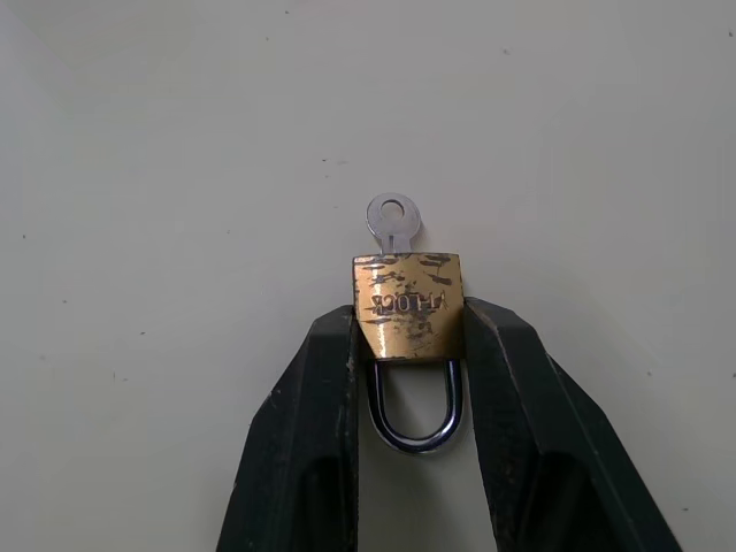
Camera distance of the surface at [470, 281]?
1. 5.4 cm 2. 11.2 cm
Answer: 2.
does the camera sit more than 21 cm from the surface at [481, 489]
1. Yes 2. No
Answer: 2.
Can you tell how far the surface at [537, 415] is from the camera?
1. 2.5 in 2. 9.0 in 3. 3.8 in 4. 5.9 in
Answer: 1.
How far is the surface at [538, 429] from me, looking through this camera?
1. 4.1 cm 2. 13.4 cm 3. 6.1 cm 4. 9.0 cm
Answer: 3.
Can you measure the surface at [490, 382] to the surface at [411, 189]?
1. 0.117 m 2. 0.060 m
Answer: 2.
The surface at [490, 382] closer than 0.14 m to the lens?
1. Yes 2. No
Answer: 1.
